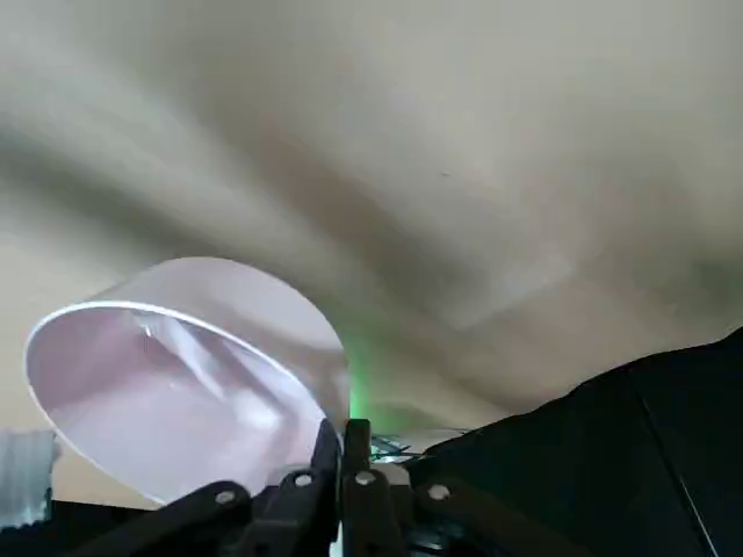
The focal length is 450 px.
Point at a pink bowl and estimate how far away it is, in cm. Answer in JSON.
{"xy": [200, 374], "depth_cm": 20.8}
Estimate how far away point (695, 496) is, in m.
0.651
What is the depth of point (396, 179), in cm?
40.7
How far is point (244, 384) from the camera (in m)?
0.209
